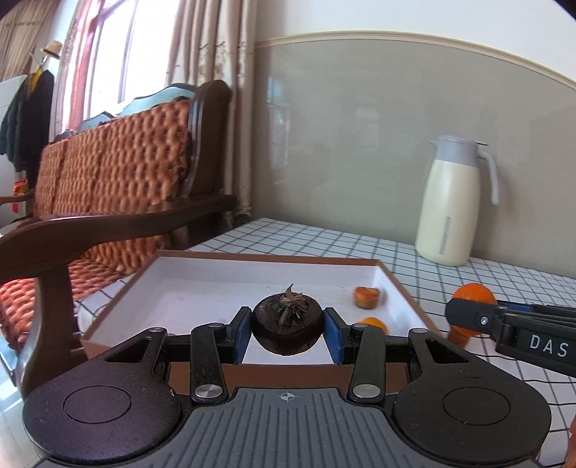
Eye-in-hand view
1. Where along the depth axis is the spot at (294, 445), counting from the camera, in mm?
43 millimeters
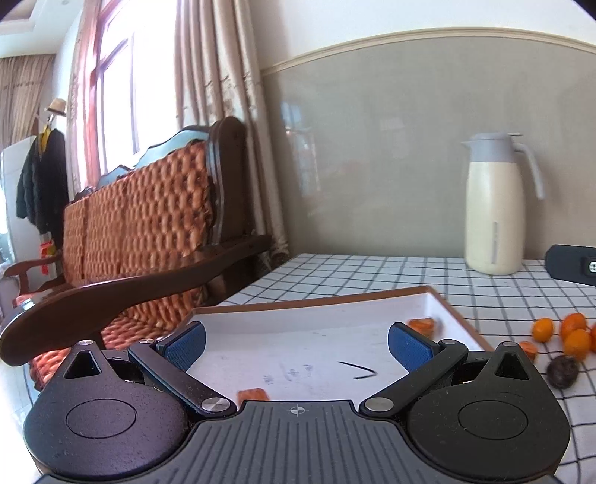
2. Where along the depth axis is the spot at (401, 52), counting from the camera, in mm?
505 millimeters
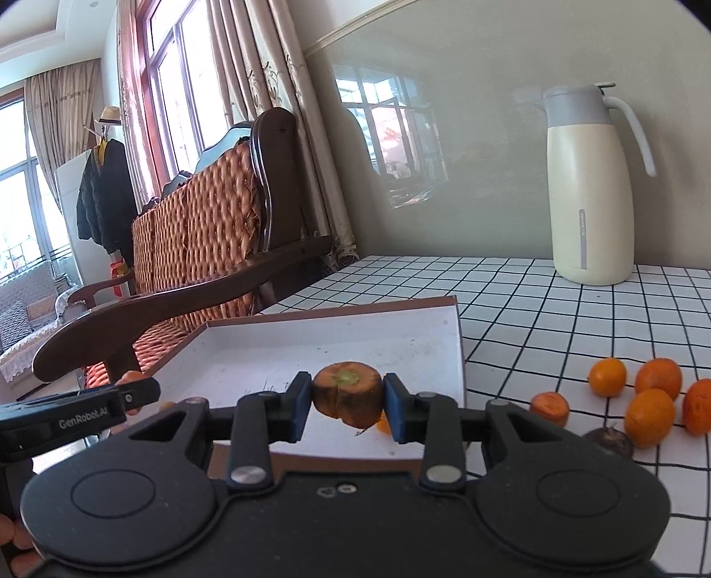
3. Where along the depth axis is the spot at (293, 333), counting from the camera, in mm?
395 millimeters
